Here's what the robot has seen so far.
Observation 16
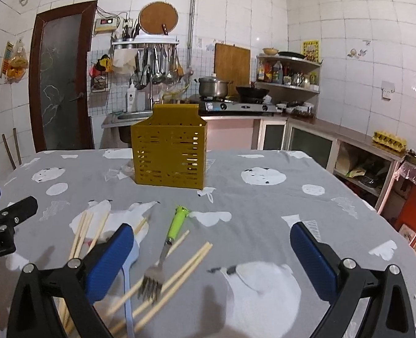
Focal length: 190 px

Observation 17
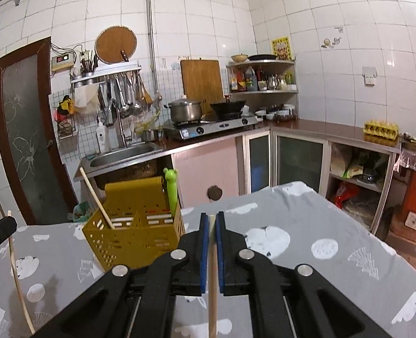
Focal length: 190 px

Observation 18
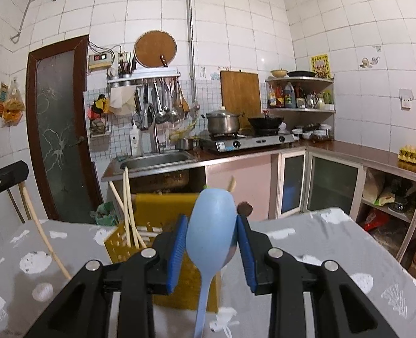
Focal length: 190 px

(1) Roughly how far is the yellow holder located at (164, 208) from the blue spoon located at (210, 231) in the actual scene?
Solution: 18.1cm
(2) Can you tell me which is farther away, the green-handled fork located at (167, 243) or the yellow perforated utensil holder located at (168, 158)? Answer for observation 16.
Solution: the yellow perforated utensil holder
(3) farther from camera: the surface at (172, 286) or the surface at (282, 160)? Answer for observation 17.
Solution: the surface at (282, 160)
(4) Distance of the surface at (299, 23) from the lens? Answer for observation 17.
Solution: 138.3cm
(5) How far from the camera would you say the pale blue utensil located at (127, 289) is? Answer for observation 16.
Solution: 17.0cm
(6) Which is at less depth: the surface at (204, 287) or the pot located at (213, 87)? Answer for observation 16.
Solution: the surface at (204, 287)
